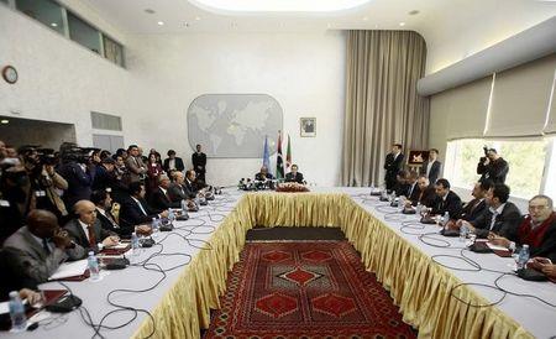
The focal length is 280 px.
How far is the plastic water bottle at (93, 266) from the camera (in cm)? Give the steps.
Edges: (90, 250), (95, 279)
Actual span ≈ 17.1 cm
Span in the image = √((95 − 90)² + (279 − 250)²) = 29 px
Distance = focal length × actual span ÷ span in the image = 280 × 17.1 ÷ 29 = 165.1 cm
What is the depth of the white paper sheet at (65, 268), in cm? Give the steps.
Edges: (48, 278), (86, 271)
Actual span ≈ 24.2 cm
Span in the image = √((86 − 48)² + (278 − 271)²) = 39 px
Distance = focal length × actual span ÷ span in the image = 280 × 24.2 ÷ 39 = 173.7 cm
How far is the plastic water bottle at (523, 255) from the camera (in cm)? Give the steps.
Edges: (525, 244), (521, 268)
Actual span ≈ 15.9 cm
Span in the image = √((525 − 521)² + (268 − 244)²) = 24 px
Distance = focal length × actual span ÷ span in the image = 280 × 15.9 ÷ 24 = 185.5 cm
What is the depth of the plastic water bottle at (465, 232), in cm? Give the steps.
Edges: (464, 224), (464, 240)
Actual span ≈ 13.4 cm
Span in the image = 240 − 224 = 16 px
Distance = focal length × actual span ÷ span in the image = 280 × 13.4 ÷ 16 = 234.5 cm
